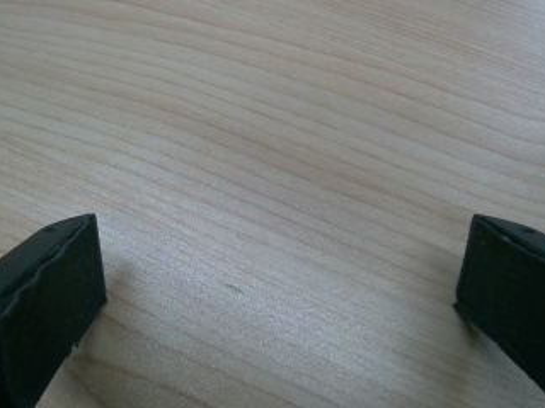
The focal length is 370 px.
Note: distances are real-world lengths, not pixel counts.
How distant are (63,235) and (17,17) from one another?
0.399ft

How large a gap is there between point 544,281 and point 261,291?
0.192 ft

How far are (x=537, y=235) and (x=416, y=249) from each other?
0.111ft

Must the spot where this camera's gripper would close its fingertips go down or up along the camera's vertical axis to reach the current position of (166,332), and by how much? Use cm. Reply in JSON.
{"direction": "down", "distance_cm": 2.6}

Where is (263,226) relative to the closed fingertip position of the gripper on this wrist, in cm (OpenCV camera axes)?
(-0.4, 0.0, -0.8)

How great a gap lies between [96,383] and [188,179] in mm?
58

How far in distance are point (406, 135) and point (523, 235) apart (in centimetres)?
5.7

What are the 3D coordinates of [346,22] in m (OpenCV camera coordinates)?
(0.029, -0.071, 0.145)

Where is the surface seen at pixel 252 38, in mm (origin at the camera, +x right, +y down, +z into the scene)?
(-8, -63, 139)

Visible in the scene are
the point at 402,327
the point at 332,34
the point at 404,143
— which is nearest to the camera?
the point at 402,327

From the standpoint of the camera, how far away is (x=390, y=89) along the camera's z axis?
13.1cm

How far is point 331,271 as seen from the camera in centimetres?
10.0

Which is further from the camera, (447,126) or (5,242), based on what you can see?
(447,126)

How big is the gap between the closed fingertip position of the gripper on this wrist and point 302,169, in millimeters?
19

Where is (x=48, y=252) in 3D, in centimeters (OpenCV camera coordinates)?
(-4.0, 0.9, 6.4)

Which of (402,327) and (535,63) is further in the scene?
(535,63)

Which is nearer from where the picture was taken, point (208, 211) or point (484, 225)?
point (484, 225)

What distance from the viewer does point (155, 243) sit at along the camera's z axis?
0.100 meters

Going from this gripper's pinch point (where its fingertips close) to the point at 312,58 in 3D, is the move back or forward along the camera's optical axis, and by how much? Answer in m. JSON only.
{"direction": "forward", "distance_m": 0.023}

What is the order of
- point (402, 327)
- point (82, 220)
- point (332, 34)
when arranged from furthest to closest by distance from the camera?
point (332, 34) → point (402, 327) → point (82, 220)

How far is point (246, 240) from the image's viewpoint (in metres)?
0.102

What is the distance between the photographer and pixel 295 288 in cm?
9.7

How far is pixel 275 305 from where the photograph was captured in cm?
9.5

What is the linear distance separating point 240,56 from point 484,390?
12.3cm

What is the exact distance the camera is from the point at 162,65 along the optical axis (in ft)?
0.429

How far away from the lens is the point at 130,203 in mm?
105

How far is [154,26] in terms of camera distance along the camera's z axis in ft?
0.458
